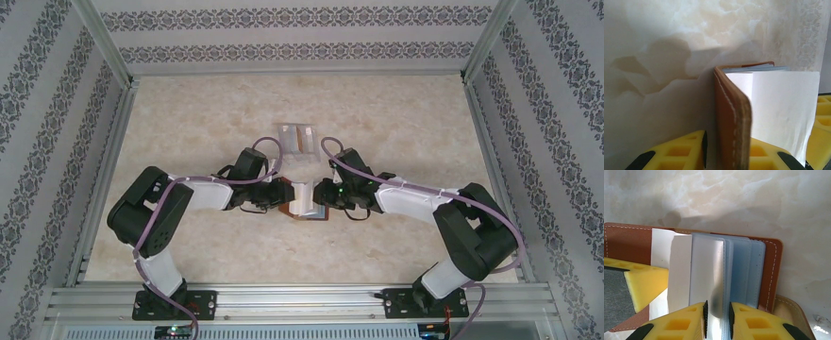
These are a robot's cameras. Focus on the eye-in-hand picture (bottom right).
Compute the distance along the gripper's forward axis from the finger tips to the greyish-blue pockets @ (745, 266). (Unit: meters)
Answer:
0.016 m.
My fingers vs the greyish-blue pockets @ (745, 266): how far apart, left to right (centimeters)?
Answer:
1.9 cm to the right.
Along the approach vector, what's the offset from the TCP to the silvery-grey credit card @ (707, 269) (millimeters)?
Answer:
16 mm.
